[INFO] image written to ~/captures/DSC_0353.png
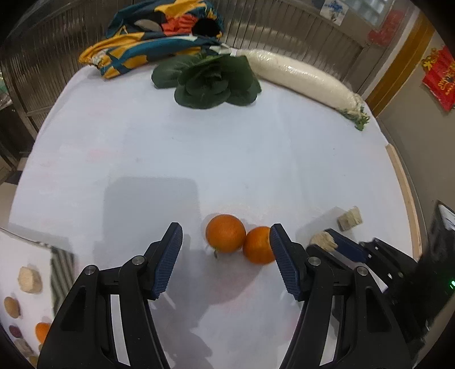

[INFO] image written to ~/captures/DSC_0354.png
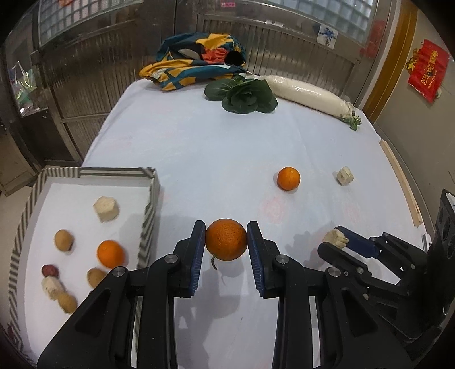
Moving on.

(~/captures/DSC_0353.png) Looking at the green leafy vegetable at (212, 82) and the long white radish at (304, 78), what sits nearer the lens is the green leafy vegetable.
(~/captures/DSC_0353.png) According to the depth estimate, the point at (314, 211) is 18.6 centimeters from the camera.
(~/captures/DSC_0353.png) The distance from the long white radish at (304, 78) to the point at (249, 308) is 37.4 centimeters.
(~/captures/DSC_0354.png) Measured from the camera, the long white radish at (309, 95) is 39.9 centimeters away.
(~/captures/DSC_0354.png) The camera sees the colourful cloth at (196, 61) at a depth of 38.0 centimeters.
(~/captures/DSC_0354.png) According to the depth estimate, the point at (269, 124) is 34.3 centimeters from the camera.
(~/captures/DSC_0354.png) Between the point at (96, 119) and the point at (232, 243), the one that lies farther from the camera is the point at (96, 119).
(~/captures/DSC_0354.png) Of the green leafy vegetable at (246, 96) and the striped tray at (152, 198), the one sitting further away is the green leafy vegetable.
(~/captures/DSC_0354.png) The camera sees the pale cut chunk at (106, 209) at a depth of 17.2 centimeters.
